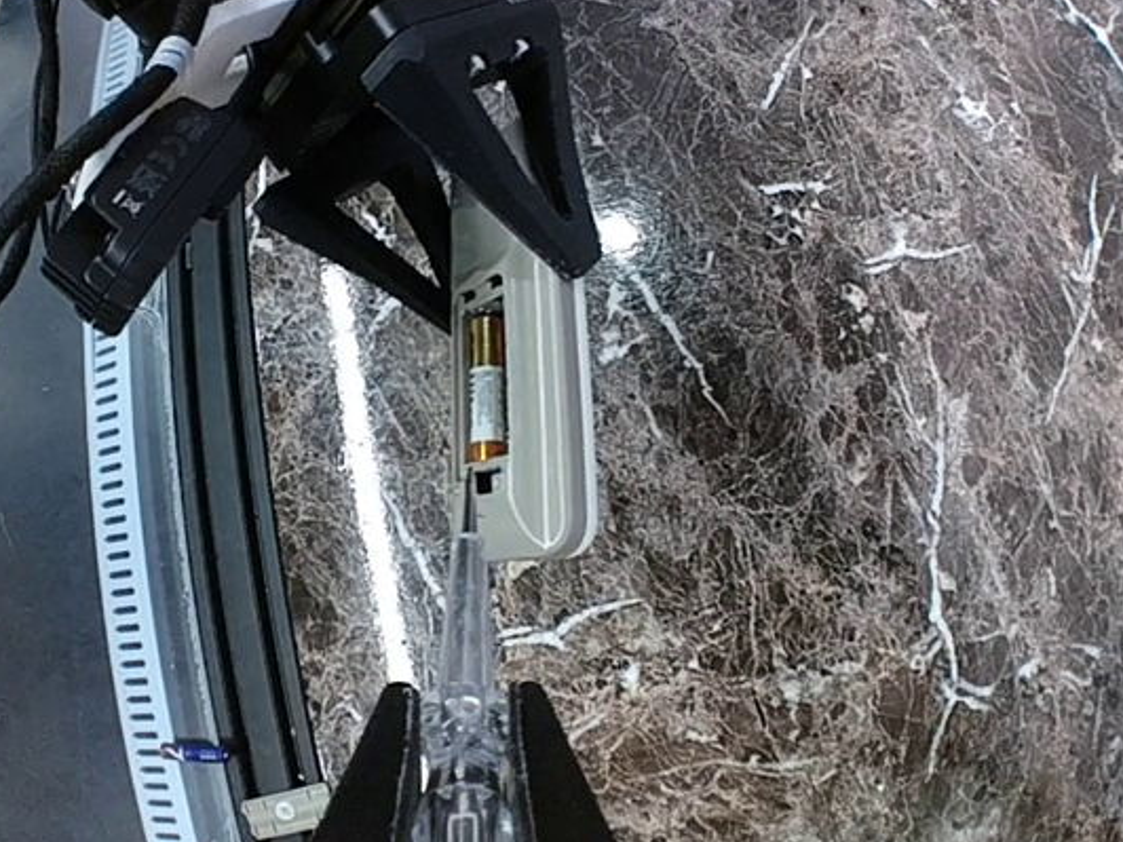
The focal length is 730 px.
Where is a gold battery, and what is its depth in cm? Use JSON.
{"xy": [488, 427], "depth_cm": 19.8}
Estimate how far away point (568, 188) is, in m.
0.195
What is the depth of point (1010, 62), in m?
0.355
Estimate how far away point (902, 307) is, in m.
0.336
